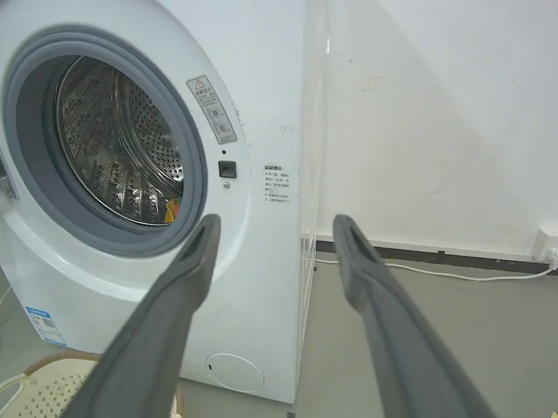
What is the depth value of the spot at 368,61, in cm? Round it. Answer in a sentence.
The distance between the lens and the spot at 368,61 is 73 cm.
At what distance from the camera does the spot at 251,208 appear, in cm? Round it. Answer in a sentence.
In this image, the depth of the spot at 251,208 is roughly 36 cm.
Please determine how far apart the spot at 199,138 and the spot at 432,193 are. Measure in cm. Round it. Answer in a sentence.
The segment joining the spot at 199,138 and the spot at 432,193 has a length of 73 cm.
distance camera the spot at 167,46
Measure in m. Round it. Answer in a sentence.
The spot at 167,46 has a depth from the camera of 0.31 m.
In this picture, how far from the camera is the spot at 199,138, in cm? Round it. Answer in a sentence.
The estimated depth of the spot at 199,138 from the camera is 36 cm.
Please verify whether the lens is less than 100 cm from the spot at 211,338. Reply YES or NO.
YES.
